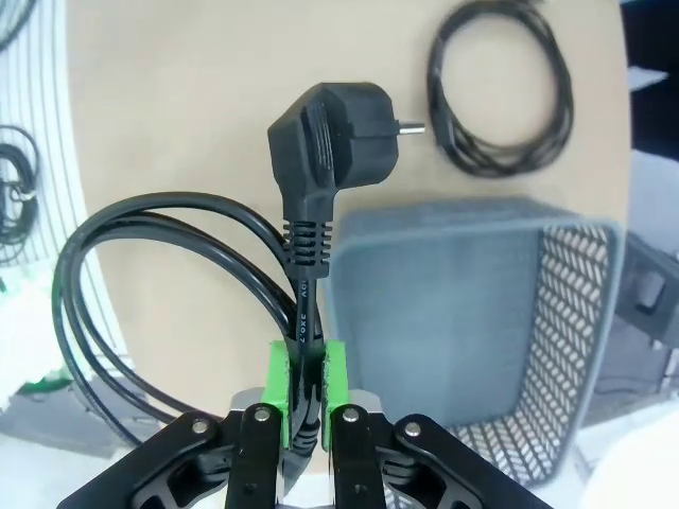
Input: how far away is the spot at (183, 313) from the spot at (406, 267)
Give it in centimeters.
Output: 24.9 centimeters
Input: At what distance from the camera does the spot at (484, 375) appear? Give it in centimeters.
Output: 40.3 centimeters
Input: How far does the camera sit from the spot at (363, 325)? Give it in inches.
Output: 15.9 inches
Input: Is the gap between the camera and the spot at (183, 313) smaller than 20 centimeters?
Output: no
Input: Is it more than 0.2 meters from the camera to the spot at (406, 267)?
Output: yes
